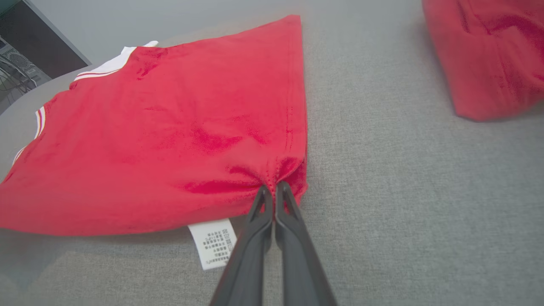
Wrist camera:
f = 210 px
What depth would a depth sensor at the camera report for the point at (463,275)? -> 11.7 cm
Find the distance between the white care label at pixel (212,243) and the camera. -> 15.0 cm
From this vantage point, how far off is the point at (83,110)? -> 29.4 cm
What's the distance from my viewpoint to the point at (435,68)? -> 19.0 cm
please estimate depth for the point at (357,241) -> 13.9 cm
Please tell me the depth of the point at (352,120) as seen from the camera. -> 18.1 cm
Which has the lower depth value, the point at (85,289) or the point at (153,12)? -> The point at (85,289)
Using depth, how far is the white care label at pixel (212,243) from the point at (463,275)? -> 15.7 cm
